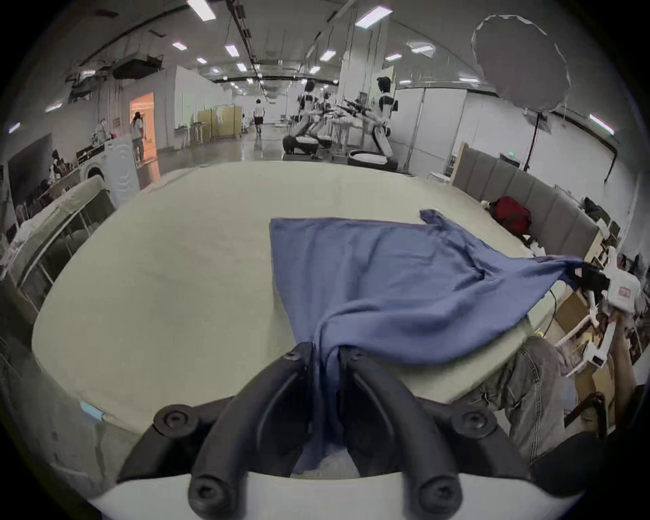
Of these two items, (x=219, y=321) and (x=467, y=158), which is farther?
(x=467, y=158)

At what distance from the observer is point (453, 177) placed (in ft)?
4.025

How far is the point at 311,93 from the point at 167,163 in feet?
12.234

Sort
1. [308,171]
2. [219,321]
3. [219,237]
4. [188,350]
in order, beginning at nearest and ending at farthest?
[188,350] → [219,321] → [219,237] → [308,171]

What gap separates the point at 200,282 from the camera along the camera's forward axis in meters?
0.281

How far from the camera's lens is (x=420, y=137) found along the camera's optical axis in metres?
2.712

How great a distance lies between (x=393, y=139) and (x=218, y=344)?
4.484 meters

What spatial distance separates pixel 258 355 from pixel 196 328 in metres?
0.100

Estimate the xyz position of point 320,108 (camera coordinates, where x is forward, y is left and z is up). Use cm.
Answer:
(302.1, 9.6, 300.2)

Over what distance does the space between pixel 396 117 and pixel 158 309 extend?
181.68 inches

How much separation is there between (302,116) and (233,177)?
10.954 feet

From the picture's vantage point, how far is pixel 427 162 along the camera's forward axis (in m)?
2.702

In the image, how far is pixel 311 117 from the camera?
3.092 meters

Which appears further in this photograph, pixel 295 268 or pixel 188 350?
pixel 295 268

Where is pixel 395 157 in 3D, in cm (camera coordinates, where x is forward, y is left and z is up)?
(349.3, -147.0, 215.7)

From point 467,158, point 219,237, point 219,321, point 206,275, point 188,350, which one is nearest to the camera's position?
point 188,350

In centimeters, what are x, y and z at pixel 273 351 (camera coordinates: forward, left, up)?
(21.5, 6.4, -11.2)

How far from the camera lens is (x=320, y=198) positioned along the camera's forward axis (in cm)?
58.6

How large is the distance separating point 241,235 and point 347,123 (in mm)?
3955

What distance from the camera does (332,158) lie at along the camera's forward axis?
346.9cm

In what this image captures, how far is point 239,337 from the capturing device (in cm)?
22.2

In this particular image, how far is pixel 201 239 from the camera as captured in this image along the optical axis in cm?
36.8
